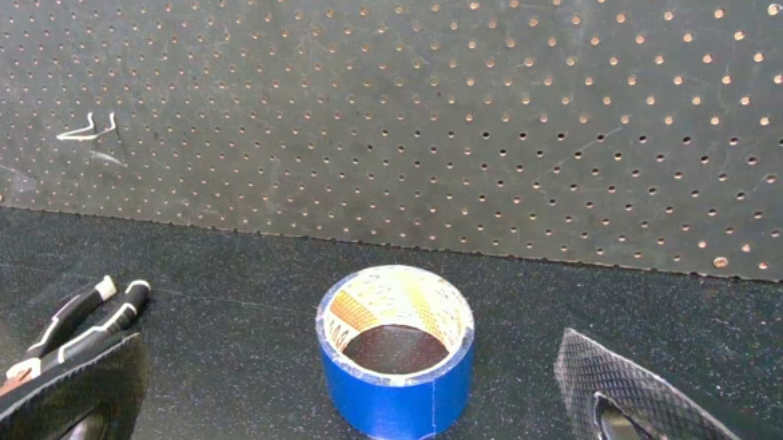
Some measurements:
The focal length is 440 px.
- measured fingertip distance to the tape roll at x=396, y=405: 14.5 centimetres
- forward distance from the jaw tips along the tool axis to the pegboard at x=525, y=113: 24.2 centimetres
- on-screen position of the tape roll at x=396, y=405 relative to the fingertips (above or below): below
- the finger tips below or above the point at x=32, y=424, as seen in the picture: above
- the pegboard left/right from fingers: right: 12.2 centimetres
